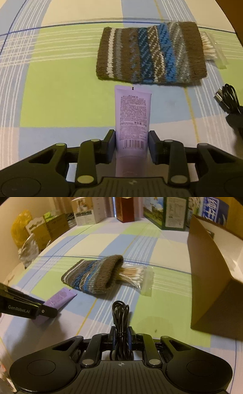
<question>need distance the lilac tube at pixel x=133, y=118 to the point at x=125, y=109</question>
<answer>The distance is about 0.5in.</answer>
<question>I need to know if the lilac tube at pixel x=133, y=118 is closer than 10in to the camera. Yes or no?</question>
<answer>Yes</answer>
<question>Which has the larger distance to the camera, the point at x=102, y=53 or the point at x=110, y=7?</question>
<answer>The point at x=110, y=7 is deeper.</answer>
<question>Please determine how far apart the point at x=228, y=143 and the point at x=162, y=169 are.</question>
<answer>approx 4.1in</answer>
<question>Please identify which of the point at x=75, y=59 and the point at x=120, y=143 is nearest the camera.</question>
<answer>The point at x=120, y=143 is the nearer one.</answer>
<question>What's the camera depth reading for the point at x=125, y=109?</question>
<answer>Close to 6.4in.</answer>
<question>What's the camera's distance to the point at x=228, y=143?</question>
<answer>The camera is 6.9in from the point at x=228, y=143.</answer>
